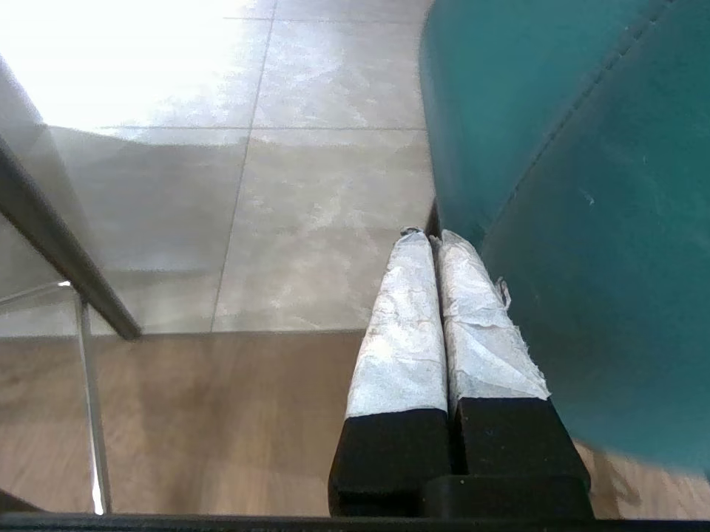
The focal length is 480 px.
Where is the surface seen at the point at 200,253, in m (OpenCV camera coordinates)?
(-0.304, -0.025, 0.985)

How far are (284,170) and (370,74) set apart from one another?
18.00 inches

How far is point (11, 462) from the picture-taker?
0.741 m

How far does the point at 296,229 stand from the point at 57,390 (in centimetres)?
50.3

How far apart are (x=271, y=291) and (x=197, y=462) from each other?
0.322 m

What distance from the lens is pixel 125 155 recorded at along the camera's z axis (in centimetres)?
116.2

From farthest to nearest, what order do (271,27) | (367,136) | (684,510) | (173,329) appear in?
1. (271,27)
2. (367,136)
3. (173,329)
4. (684,510)

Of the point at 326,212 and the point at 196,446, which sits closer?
the point at 196,446

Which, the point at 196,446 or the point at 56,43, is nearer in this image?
the point at 196,446

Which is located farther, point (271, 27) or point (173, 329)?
point (271, 27)

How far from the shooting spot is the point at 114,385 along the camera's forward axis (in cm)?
81.6

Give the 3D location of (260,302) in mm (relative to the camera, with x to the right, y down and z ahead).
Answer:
(-173, 68, 912)

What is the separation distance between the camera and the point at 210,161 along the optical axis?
115.3 cm

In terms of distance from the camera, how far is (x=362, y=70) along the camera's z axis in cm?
140.0

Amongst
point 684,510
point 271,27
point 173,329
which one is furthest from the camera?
point 271,27

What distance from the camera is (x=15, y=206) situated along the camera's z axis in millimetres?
566

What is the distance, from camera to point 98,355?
2.782 ft

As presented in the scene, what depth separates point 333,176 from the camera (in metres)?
1.126

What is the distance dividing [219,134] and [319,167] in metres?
0.274

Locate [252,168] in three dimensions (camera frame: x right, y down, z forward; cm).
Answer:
(-23.4, -22.5, 114.0)

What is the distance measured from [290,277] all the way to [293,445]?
12.77 inches

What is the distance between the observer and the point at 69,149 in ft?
3.838

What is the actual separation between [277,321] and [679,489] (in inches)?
27.80
